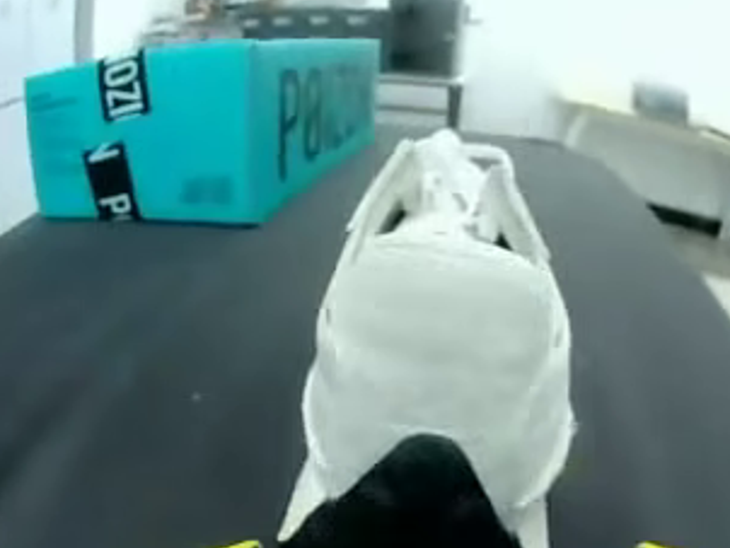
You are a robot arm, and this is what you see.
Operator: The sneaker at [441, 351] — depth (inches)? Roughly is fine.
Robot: Maybe 4 inches.
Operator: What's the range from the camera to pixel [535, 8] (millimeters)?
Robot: Approximately 2602 millimeters.
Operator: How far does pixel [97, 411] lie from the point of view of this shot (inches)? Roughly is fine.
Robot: 9 inches from the camera.
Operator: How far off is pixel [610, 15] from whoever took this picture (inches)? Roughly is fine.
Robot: 98 inches.
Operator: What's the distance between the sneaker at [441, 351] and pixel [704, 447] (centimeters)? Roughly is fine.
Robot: Approximately 19 centimeters.
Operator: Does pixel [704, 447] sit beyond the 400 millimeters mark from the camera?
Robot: no
